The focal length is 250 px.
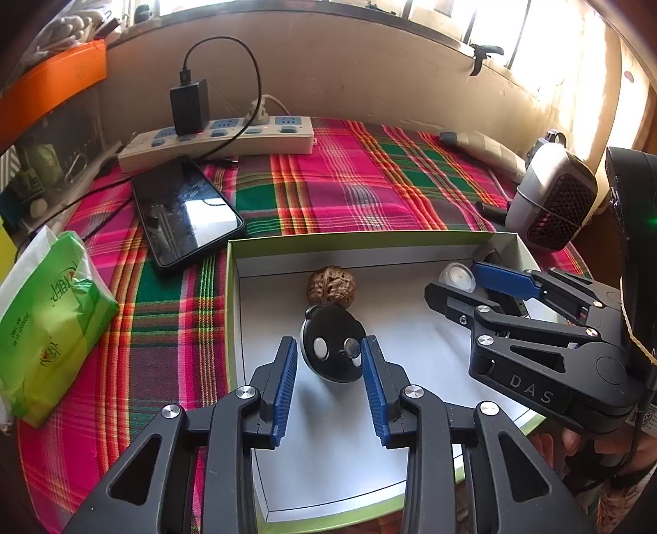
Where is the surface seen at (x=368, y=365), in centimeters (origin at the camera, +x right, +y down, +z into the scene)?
(1.6, 3.4, 9.5)

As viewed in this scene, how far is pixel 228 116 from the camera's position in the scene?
0.344 m

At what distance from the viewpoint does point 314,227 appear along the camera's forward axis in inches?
7.72

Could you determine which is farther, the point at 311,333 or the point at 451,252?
the point at 451,252

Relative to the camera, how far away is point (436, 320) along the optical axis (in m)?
0.162

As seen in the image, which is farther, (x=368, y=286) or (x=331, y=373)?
(x=368, y=286)

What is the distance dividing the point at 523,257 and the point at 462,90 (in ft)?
1.348

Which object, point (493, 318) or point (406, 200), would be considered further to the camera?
point (406, 200)

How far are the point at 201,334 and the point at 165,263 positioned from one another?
5.9 cm

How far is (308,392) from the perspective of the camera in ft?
0.410

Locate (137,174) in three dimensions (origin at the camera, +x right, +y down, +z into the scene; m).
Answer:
(-0.232, -0.127, 0.222)

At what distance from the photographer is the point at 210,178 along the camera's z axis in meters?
0.227

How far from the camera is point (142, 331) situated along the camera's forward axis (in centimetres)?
12.8

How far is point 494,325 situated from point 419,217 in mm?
155

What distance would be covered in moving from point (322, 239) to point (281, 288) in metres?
0.040

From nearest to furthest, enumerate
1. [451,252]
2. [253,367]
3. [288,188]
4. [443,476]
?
[443,476]
[253,367]
[451,252]
[288,188]

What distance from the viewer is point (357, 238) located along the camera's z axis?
0.152 metres

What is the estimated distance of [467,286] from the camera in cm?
16.2

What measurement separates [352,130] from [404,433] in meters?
0.396

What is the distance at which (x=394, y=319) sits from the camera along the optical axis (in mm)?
158

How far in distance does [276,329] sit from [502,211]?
299 millimetres

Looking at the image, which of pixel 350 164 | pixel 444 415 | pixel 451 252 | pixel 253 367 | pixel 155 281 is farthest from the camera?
pixel 350 164

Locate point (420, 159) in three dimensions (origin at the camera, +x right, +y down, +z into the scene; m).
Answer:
(0.134, -0.174, 0.320)
